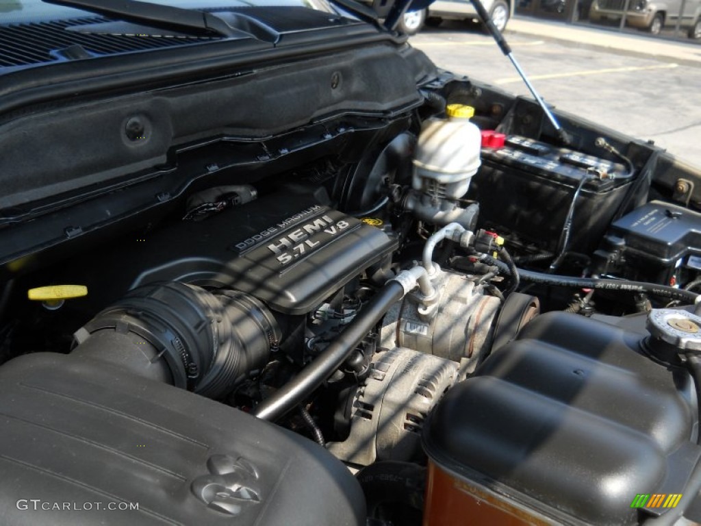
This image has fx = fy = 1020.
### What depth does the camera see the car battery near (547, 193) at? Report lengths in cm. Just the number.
196.1

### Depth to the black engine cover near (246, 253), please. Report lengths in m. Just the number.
1.401

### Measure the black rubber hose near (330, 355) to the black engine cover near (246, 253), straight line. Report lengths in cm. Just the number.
19.7

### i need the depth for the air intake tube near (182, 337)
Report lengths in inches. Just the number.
48.2

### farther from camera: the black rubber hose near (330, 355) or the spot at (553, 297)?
spot at (553, 297)

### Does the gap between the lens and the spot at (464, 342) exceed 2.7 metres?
No

